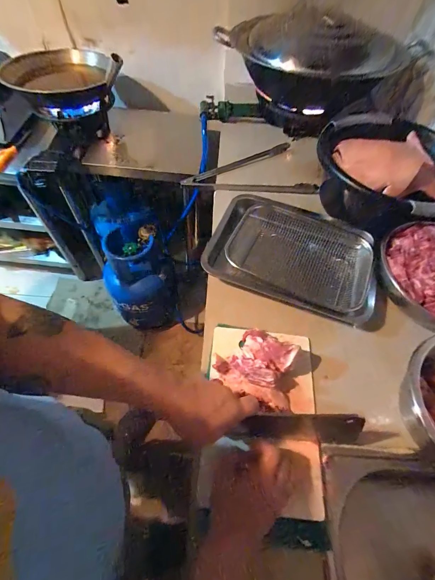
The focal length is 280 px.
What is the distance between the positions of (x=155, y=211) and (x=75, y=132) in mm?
398

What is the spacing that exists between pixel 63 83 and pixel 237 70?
2.264ft

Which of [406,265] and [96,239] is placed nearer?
[406,265]

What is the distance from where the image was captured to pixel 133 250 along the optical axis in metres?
1.265

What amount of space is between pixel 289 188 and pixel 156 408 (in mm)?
648

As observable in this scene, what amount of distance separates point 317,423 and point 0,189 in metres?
1.396

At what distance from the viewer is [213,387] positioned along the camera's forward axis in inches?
15.03

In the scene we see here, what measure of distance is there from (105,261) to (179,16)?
94.3 cm

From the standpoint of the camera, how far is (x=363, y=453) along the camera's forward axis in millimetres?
443

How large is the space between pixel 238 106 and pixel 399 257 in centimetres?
72.4

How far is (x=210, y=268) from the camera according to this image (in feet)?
1.958

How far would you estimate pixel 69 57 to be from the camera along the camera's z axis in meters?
1.000

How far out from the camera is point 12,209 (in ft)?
3.999

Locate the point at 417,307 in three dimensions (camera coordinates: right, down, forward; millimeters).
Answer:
(357, 32, 495)

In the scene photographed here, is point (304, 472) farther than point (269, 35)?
No

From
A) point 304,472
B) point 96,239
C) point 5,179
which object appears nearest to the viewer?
point 304,472

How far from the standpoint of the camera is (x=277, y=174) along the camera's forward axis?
0.890 metres

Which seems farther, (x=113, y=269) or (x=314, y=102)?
(x=113, y=269)

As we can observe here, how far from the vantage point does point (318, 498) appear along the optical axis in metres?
0.399

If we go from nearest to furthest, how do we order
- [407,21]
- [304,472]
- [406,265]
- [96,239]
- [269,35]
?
1. [304,472]
2. [406,265]
3. [269,35]
4. [407,21]
5. [96,239]

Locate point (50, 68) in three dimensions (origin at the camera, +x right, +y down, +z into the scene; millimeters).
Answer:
(-648, -858, 1075)

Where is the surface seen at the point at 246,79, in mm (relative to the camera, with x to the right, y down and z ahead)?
(109, -805, 1059)

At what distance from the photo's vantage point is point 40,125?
1039mm
